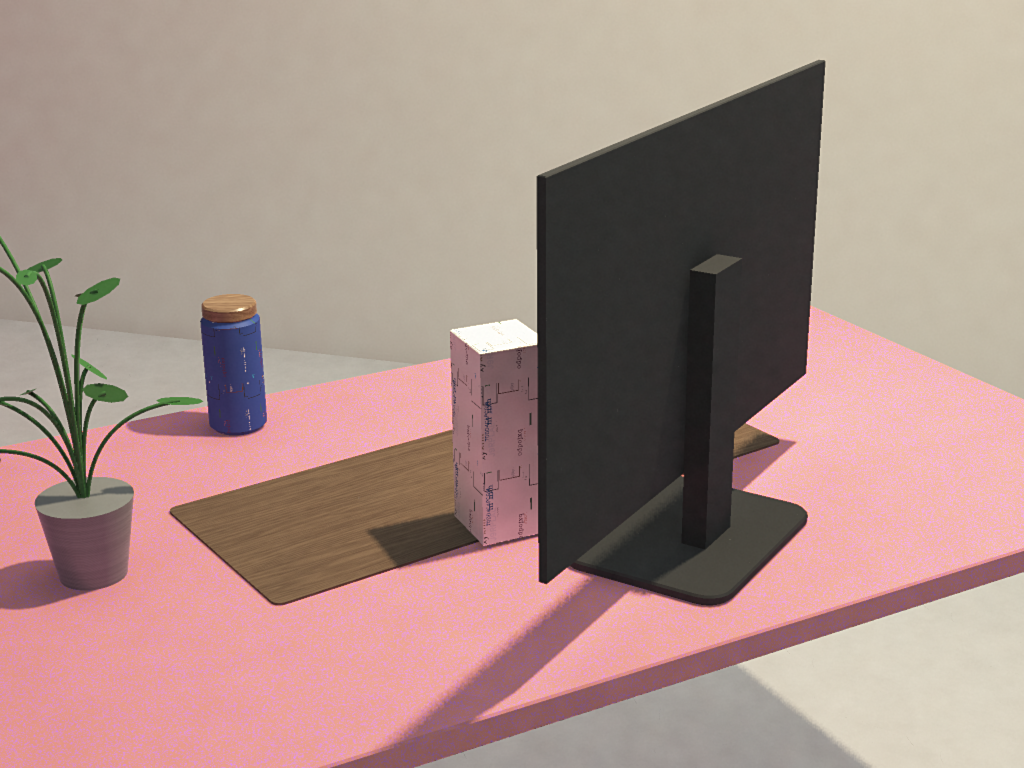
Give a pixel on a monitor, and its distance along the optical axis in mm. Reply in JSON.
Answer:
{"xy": [674, 339], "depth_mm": 1395}

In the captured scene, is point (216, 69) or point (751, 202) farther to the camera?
point (216, 69)

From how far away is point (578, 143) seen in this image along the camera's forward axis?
388.8 centimetres

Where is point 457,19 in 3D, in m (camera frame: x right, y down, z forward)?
(-0.134, -0.894, 3.872)

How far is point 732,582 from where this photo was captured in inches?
55.88

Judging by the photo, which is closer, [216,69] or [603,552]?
[603,552]

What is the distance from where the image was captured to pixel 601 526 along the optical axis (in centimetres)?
134.0

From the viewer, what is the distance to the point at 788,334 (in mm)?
1633

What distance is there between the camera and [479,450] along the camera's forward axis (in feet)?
4.834

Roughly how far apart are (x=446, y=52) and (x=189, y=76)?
730 millimetres

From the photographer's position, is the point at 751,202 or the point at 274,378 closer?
the point at 751,202

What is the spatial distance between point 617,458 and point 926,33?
8.210ft

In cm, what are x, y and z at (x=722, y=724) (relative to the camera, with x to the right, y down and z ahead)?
(35.4, 57.2, 265.3)

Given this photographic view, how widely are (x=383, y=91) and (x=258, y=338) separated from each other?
236.2 centimetres

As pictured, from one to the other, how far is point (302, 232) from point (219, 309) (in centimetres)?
253.8

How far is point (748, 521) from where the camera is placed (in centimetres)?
153.2

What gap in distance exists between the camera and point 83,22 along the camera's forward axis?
420.0cm

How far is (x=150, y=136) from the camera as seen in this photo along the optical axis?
4.260 metres
